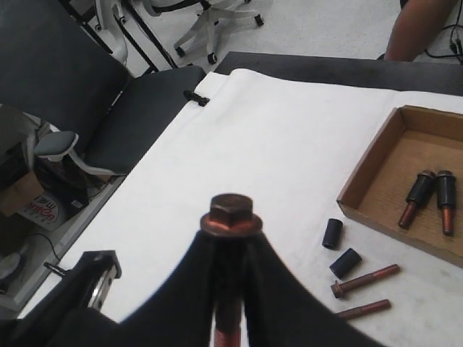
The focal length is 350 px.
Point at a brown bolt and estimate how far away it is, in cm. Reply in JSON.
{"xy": [340, 289], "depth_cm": 37.9}
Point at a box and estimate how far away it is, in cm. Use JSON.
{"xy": [418, 139], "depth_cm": 45.5}
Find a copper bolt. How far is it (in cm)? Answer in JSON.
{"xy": [360, 311], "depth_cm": 36.5}
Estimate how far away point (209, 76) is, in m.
0.763
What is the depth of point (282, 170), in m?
0.529
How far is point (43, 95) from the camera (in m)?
1.306
